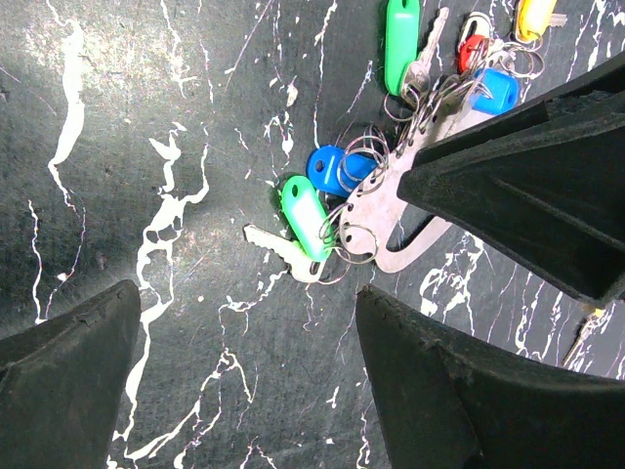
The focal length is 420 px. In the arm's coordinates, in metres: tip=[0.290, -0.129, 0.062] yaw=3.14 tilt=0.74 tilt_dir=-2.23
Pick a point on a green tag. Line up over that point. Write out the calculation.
Green tag: pixel (305, 212)
Spot straight below the gripper: (195, 249)
Gap right in the image ≈ 0.054 m
Gap up in the image ≈ 0.012 m
Image right, in the arm's axes = (cos(yaw), sin(yaw)) = (cos(3.14), sin(3.14)) = (-1.000, 0.002)
Image up, in the arm's axes = (-sin(yaw), cos(yaw)) = (-0.002, -1.000)
Move = gap right × image right + gap up × image up = 0.054 × (-1.000, 0.002) + 0.012 × (-0.002, -1.000) = (-0.054, -0.012) m
New position = tip + move = (0.290, -0.129) + (-0.054, -0.012) = (0.236, -0.141) m
Length of the move = √((-0.054)² + (-0.012)²) = 0.055 m
Lined up before the move (within 0.02 m)? 0.055 ≥ 0.02, so no
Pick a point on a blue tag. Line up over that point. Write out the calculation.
Blue tag: pixel (325, 160)
Spot straight below the gripper: (195, 249)
Gap right in the image ≈ 0.067 m
Gap up in the image ≈ 0.036 m
Image right, in the arm's axes = (cos(yaw), sin(yaw)) = (cos(3.14), sin(3.14)) = (-1.000, 0.002)
Image up, in the arm's axes = (-sin(yaw), cos(yaw)) = (-0.002, -1.000)
Move = gap right × image right + gap up × image up = 0.067 × (-1.000, 0.002) + 0.036 × (-0.002, -1.000) = (-0.067, -0.036) m
New position = tip + move = (0.290, -0.129) + (-0.067, -0.036) = (0.223, -0.165) m
Length of the move = √((-0.067)² + (-0.036)²) = 0.076 m
Lined up before the move (within 0.02 m)? 0.076 ≥ 0.02, so no
